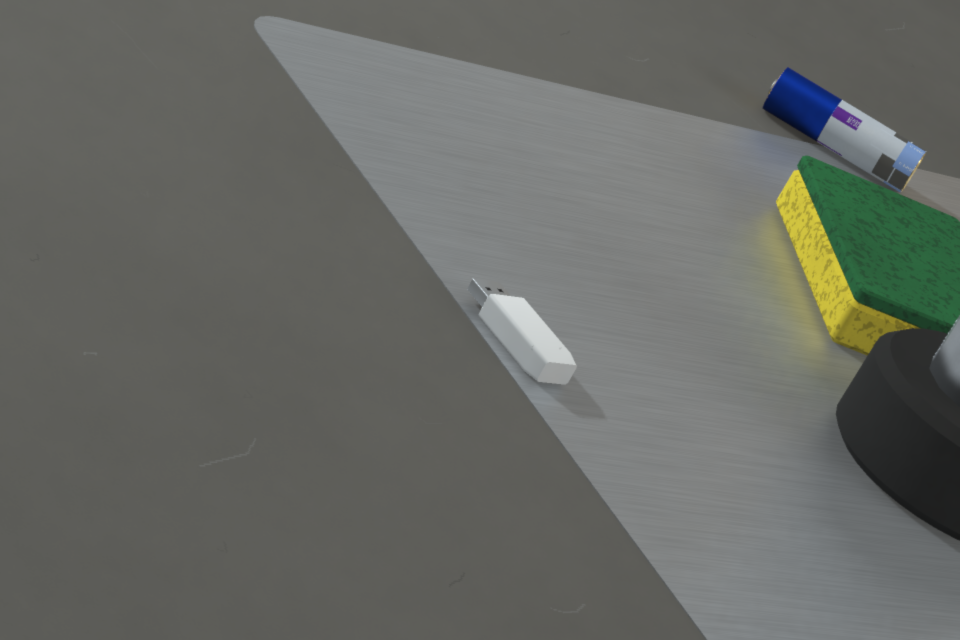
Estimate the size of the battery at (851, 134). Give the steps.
True span ≈ 7.1 cm
Edges: (772, 86), (914, 172)
Apparent span = √((914 - 772)² + (172 - 86)²) = 166 px
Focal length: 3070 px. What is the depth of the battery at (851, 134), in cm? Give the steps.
Depth = focal length · true span / apparent span = 3070 · 7.1 / 166 = 131.3 cm
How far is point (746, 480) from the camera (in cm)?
99.8
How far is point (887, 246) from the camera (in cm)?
117.7
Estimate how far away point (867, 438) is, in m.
1.044
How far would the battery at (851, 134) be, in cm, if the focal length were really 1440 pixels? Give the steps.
Depth = focal length · true span / apparent span = 1440 · 7.1 / 166 = 61.6 cm
